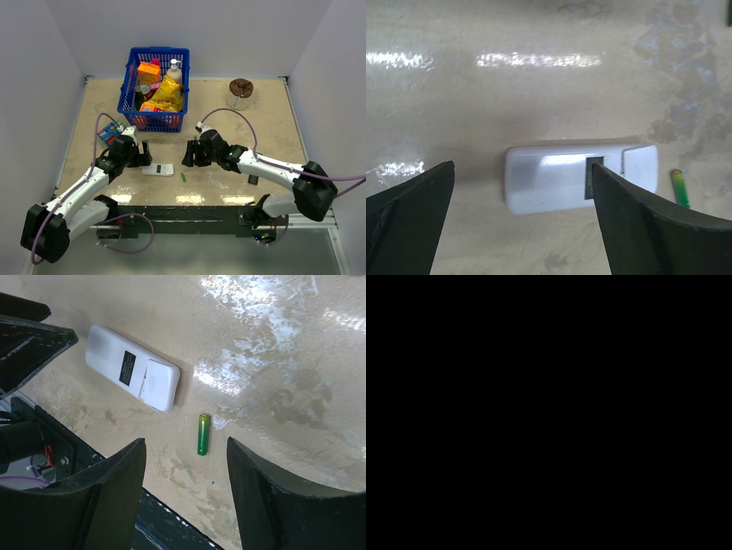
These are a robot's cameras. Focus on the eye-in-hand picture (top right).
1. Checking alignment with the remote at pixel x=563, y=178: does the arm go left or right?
Right
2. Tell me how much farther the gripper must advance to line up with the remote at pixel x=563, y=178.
Roughly 2.1 cm
